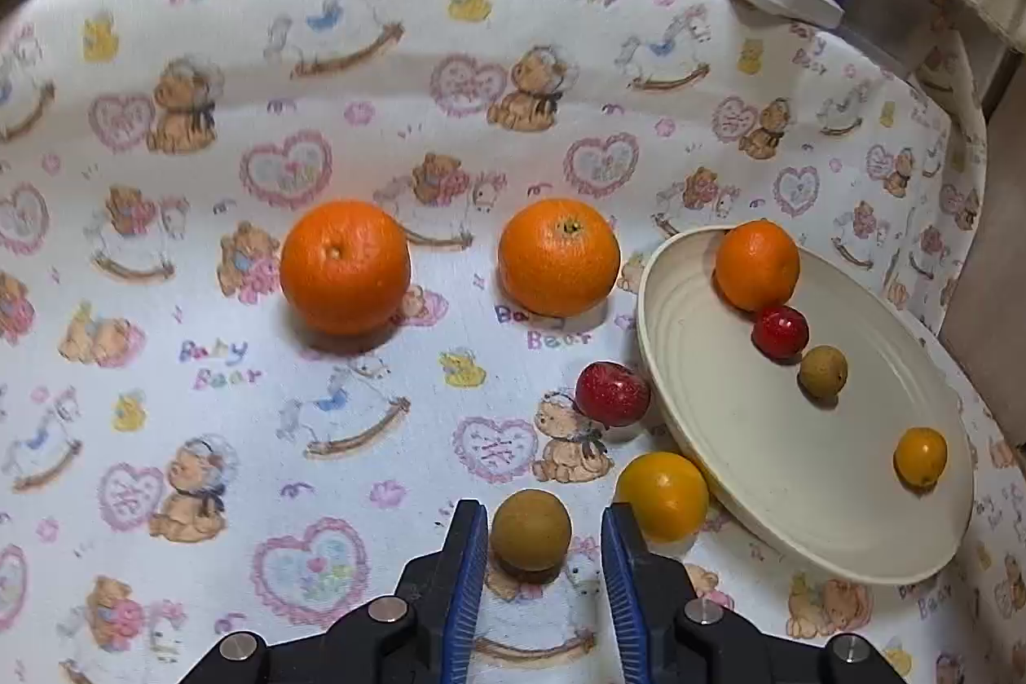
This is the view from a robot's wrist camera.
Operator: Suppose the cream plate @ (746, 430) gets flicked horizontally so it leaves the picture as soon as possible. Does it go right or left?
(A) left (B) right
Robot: B
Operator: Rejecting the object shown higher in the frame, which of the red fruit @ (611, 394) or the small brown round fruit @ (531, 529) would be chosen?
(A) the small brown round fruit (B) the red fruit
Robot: A
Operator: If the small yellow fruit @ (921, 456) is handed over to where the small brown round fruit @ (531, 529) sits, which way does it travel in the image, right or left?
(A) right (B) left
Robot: B
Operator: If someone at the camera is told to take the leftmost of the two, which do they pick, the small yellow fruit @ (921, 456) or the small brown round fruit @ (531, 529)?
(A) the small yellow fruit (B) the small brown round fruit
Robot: B
